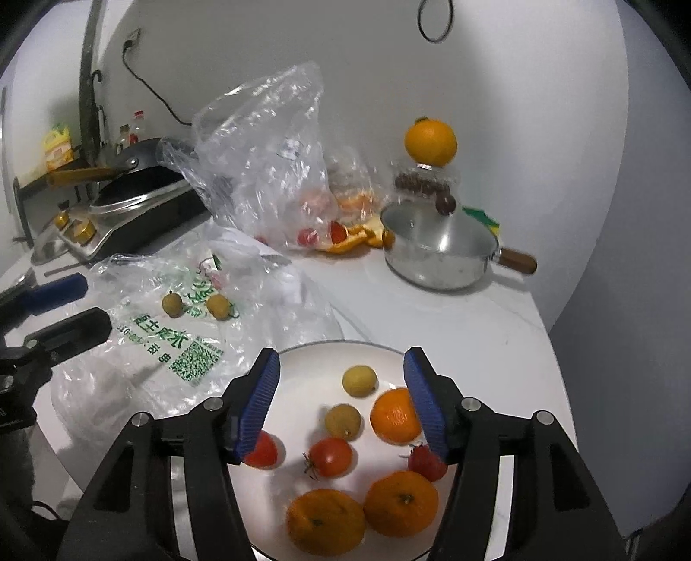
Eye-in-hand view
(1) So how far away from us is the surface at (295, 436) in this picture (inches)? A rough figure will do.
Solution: 6 in, roughly.
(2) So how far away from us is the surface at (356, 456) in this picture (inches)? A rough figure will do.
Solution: 6 in, roughly.
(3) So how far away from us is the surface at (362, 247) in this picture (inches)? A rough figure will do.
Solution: 16 in, roughly.
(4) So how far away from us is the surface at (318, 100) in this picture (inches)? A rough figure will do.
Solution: 12 in, roughly.
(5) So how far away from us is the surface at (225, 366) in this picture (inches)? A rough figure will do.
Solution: 8 in, roughly.
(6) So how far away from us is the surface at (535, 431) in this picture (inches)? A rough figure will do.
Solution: 2 in, roughly.
